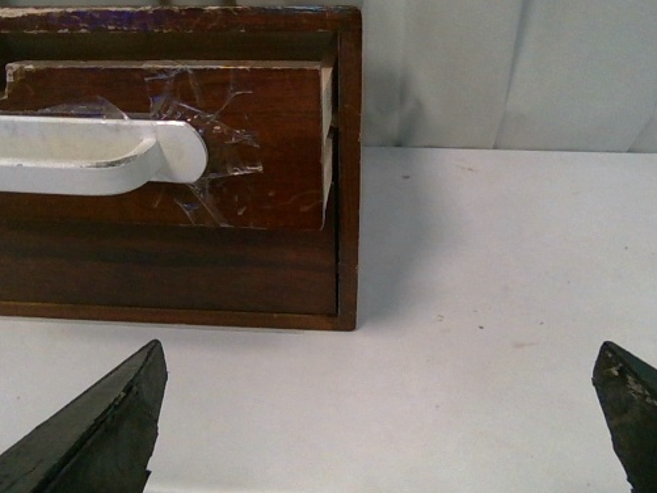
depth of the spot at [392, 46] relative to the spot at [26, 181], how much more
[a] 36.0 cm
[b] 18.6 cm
[a]
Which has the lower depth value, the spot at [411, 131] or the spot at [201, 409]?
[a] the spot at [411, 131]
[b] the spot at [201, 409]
[b]
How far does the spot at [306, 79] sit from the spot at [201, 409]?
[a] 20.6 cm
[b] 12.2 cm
[a]
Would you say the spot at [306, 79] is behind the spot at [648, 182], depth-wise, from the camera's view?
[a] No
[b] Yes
[a]
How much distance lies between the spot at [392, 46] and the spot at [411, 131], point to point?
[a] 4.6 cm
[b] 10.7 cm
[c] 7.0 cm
[b]
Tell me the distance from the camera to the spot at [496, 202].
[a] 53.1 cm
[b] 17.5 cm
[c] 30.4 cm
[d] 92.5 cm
[a]
